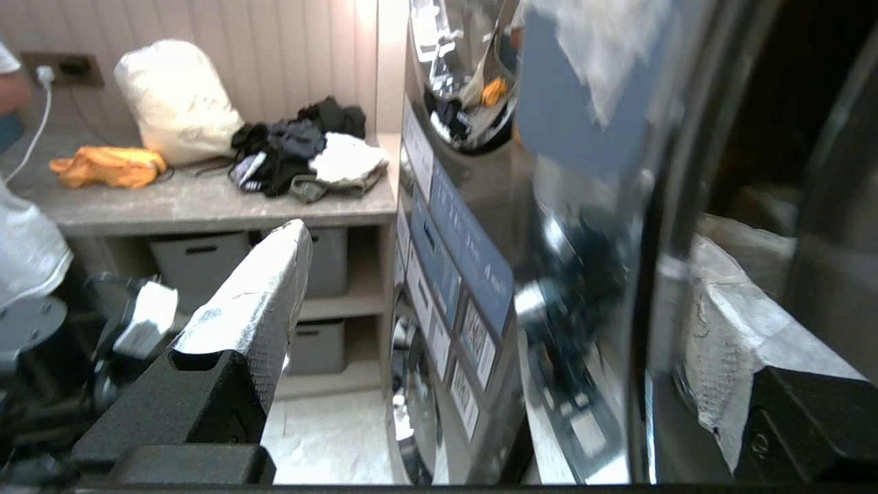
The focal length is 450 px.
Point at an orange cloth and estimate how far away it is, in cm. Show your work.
Position in the image: (109, 167)
Endpoints: (108, 186), (109, 146)
Apparent size = sqrt((109 - 108)**2 + (186 - 146)**2) = 40 px
Actual size ~ 10.2 cm
Depth = focal length * actual size / apparent size = 450 * 10.2 / 40 = 114.8 cm
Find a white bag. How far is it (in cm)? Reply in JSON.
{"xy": [178, 100], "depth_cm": 117.4}
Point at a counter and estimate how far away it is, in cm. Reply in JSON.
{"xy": [206, 202], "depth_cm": 113.8}
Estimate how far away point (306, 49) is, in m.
1.355
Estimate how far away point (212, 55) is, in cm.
130.7
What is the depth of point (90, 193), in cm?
111.7
